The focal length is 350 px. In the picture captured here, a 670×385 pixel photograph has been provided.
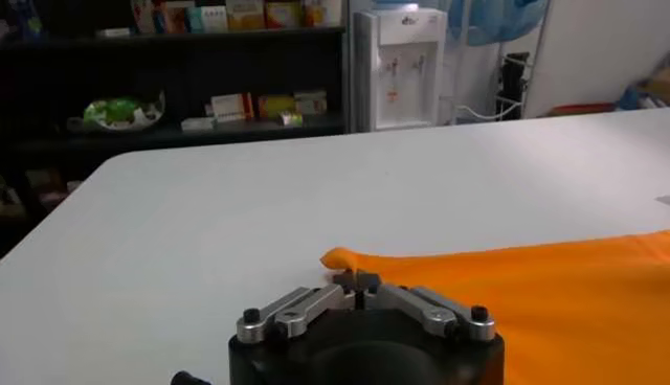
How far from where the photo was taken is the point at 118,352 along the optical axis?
0.656 ft

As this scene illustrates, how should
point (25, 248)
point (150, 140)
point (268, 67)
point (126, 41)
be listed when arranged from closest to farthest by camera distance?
point (25, 248) → point (126, 41) → point (150, 140) → point (268, 67)

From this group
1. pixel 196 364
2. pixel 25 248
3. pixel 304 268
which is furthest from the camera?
pixel 25 248

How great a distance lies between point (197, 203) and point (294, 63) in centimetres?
139.6

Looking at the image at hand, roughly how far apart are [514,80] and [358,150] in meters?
1.534

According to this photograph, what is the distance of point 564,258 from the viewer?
0.249 metres

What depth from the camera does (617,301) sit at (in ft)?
0.706

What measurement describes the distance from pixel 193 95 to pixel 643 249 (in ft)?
5.559

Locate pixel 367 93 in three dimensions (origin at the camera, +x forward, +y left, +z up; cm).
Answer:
(138.2, -13.1, 41.8)

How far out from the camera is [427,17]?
1234mm

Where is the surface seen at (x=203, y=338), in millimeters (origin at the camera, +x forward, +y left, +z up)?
(205, 79, -84)

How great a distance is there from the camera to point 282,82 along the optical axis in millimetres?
1620

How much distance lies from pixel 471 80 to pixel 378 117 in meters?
0.673

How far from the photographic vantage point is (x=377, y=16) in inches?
47.63

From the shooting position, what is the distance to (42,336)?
0.211 meters

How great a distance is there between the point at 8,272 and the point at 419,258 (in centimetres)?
31.1

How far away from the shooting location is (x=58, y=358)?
0.197m

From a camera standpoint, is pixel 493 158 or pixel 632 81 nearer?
pixel 493 158

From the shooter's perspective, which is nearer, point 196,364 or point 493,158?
point 196,364

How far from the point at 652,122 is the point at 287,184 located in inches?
19.62

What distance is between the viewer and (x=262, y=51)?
1.544 m

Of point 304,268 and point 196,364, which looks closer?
point 196,364

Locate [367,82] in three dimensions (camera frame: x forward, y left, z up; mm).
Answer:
(1356, -129, 455)
